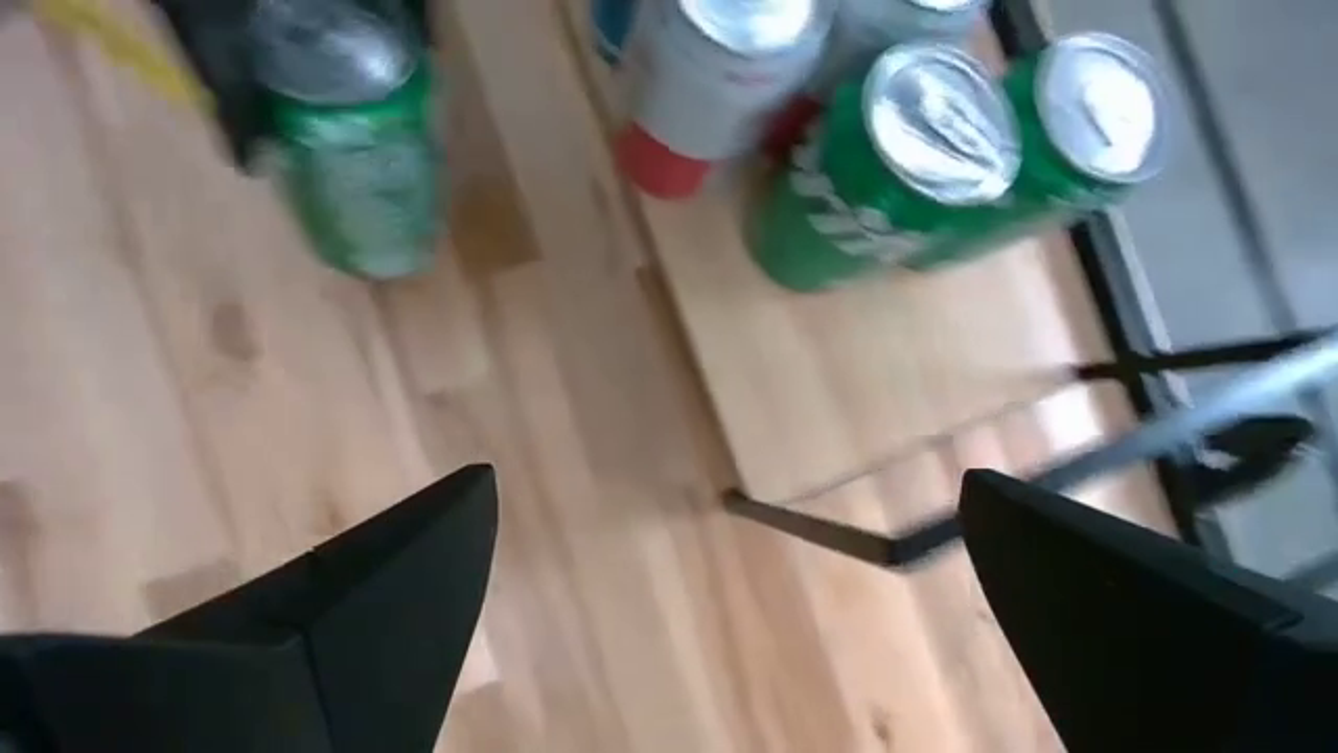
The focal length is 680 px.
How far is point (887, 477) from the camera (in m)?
0.39
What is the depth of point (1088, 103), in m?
0.24
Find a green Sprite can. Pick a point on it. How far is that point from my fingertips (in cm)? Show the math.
Where the fingertips would meet: at (747, 492), depth ≈ 10.9 cm
Green Sprite can: at (341, 65), depth ≈ 21.1 cm
Ahead = object depth - fingertip depth = 21.1 - 10.9 = 10.2 cm
Right of the fingertips ≈ -11.7 cm
Down from the fingertips ≈ -11.6 cm
Distance = sqrt(ahead^2 + right^2 + down^2) = sqrt(10.2^2 + (-11.7)^2 + (-11.6)^2) = 19.4 cm
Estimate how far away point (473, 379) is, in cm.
34.6
